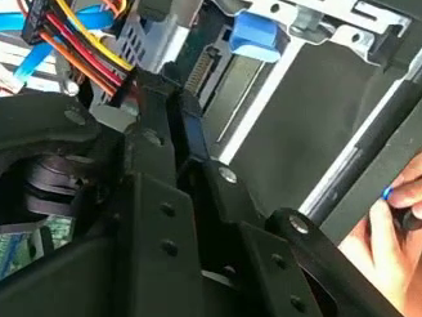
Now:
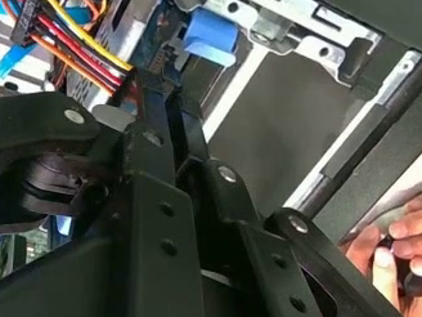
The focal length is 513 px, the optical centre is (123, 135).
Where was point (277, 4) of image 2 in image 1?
[320, 4]
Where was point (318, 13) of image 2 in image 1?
[357, 7]
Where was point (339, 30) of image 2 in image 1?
[374, 19]
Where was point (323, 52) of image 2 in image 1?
[355, 38]
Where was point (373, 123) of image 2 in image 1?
[402, 97]
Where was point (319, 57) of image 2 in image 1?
[351, 43]
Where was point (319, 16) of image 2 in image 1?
[358, 9]
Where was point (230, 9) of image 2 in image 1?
[273, 10]
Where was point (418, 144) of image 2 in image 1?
out of view
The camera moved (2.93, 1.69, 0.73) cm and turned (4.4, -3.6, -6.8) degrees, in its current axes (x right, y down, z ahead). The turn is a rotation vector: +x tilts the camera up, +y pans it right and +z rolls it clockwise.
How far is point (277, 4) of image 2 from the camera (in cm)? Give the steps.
Match in image 1: (320, 4)
Lens distortion: small
With the camera's turn undone = (320, 4) rotated by (-4.4, 3.6, 6.8) degrees = (367, 68)
Disparity in x = 367 - 277 = 90 px
Pixels from centre = 367 - 123 = 244 px
Depth = (focal length * move right - pixels from centre * move ahead) / disparity = (513 * 2.93 - 244 * 0.73) / 90 = (1503.09 - 178.12) / 90 = 1324.97 / 90 = 14.7 cm
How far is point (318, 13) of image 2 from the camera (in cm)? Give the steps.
Match in image 1: (357, 7)
Lens distortion: small
With the camera's turn undone = (357, 7) rotated by (-4.4, 3.6, 6.8) degrees = (405, 75)
Disparity in x = 405 - 318 = 87 px
Pixels from centre = 405 - 123 = 282 px
Depth = (focal length * move right - pixels from centre * move ahead) / disparity = (513 * 2.93 - 282 * 0.73) / 87 = (1503.09 - 205.86) / 87 = 1297.23 / 87 = 14.9 cm
